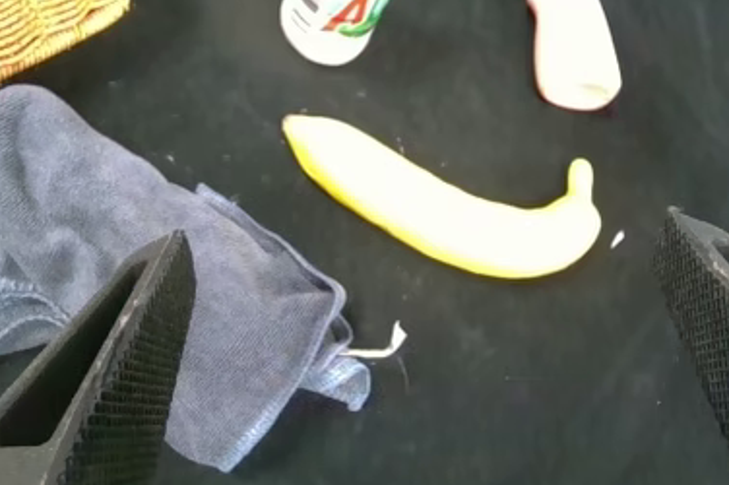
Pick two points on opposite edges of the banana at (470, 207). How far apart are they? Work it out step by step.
Physical size ≈ 15.9 cm
Edge pixels: (315, 182), (600, 228)
Size in the image = √((600 − 315)² + (228 − 182)²) = 289 px
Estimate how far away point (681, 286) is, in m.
0.11
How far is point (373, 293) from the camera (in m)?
0.31
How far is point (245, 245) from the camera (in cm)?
25.6
